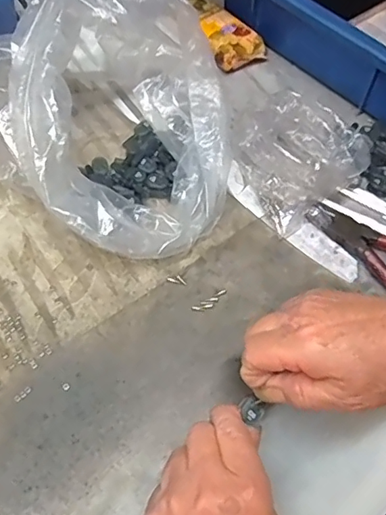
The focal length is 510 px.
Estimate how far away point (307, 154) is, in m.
0.40
